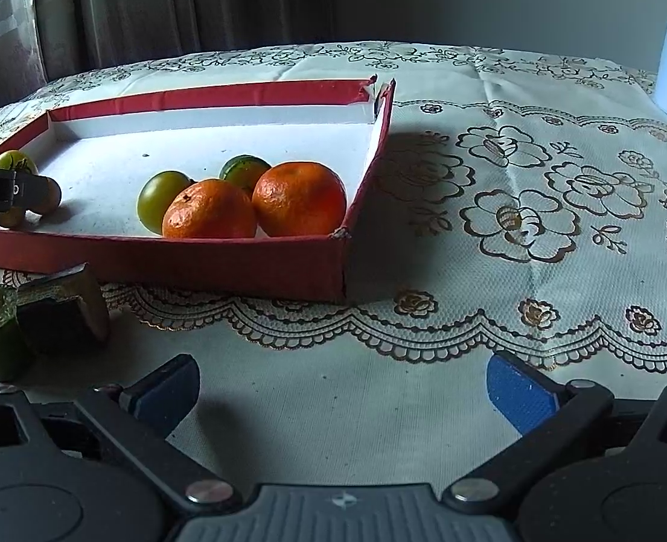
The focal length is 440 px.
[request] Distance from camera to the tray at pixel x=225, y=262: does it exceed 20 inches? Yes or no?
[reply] No.
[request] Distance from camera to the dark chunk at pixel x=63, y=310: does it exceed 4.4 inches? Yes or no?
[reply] Yes.
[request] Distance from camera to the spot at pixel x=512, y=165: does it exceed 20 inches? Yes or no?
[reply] No.
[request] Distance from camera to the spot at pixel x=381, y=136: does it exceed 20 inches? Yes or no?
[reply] No.
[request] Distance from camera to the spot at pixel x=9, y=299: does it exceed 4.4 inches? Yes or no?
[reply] Yes.
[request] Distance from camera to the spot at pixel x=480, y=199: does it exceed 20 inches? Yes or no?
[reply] No.
